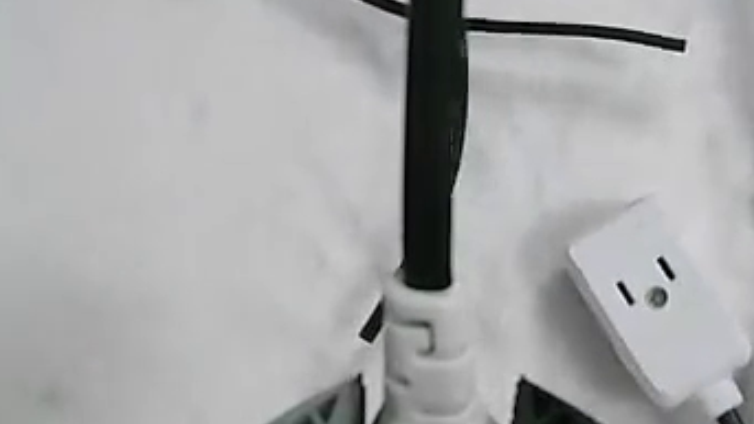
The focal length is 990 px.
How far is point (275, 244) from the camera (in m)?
0.289
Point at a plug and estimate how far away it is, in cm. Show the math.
Location: (678, 341)
Opposite edges: (602, 227), (725, 410)
Size in pixels = sqrt((725 - 602)**2 + (410 - 227)**2) = 220 px
True size ~ 5.8 cm
Depth = focal length * true size / size in pixels = 990 * 5.8 / 220 = 26.1 cm
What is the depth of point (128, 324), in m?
0.293
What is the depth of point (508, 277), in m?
0.277
